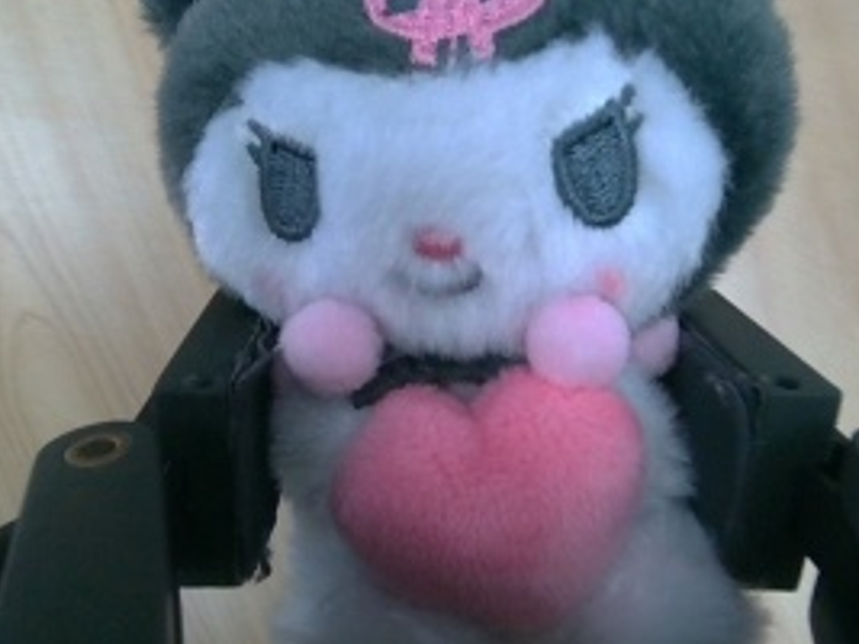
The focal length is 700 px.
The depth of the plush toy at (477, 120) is 3 in.
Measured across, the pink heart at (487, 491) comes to 1 in.
